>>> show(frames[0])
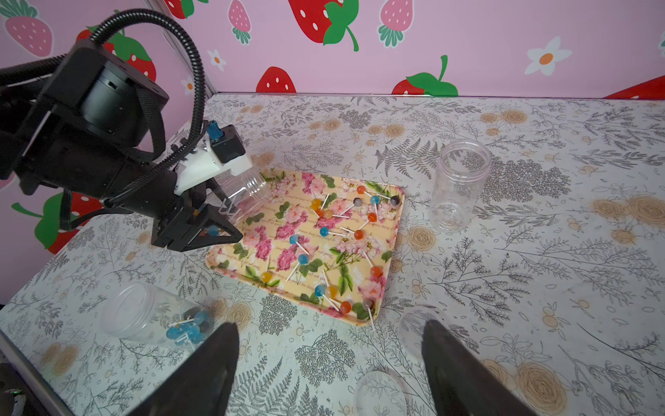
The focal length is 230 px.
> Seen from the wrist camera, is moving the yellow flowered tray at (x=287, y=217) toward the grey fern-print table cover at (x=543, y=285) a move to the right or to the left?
right
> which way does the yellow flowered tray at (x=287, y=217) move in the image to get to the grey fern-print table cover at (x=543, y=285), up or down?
down
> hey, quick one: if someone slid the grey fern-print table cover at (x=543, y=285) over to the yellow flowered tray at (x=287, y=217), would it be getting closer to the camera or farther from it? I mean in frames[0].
farther
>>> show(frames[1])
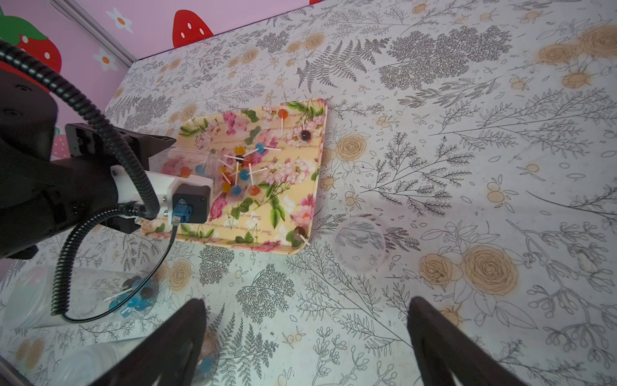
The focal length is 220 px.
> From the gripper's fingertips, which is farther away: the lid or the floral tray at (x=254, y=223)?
floral tray
